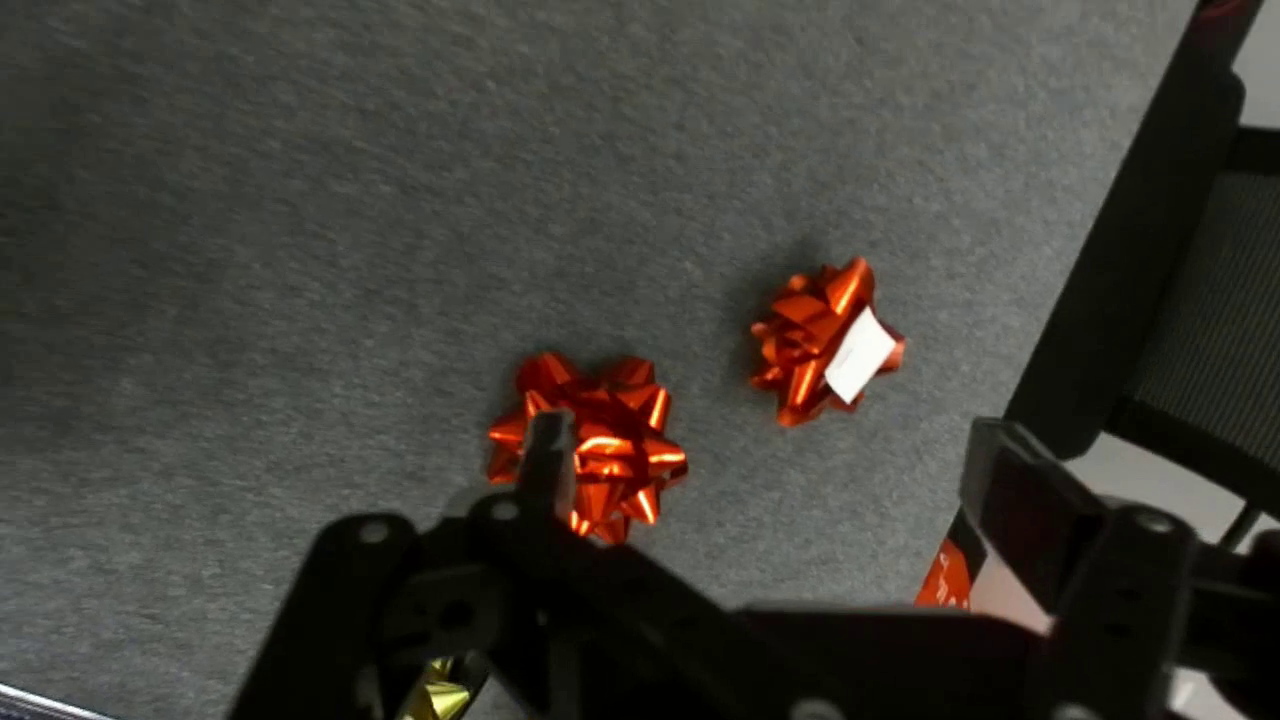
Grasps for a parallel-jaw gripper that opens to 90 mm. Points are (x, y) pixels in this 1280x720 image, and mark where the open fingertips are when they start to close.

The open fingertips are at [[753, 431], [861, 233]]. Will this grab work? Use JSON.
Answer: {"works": true}

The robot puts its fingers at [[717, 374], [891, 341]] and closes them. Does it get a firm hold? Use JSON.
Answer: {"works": true}

